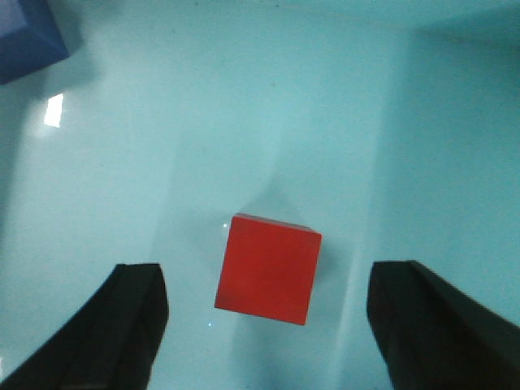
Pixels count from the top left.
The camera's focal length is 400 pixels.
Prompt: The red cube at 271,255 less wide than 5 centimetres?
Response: Yes.

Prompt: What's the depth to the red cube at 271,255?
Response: 154 millimetres.

